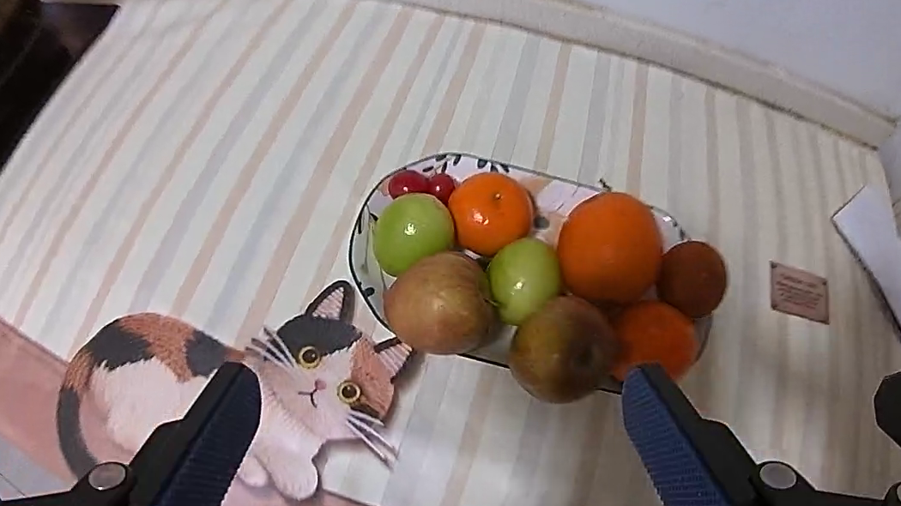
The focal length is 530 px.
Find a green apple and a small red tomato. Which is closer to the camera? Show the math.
Green apple: pixel (414, 225), depth ≈ 35.4 cm
Small red tomato: pixel (408, 179), depth ≈ 40.0 cm
Comparison: 35.4 < 40.0
Answer: green apple
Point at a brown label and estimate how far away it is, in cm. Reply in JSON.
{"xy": [795, 292], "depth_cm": 40.5}
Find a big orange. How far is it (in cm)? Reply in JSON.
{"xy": [608, 237], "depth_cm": 33.8}
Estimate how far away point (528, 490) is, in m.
0.327
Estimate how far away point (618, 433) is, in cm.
34.7
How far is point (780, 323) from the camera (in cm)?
39.0
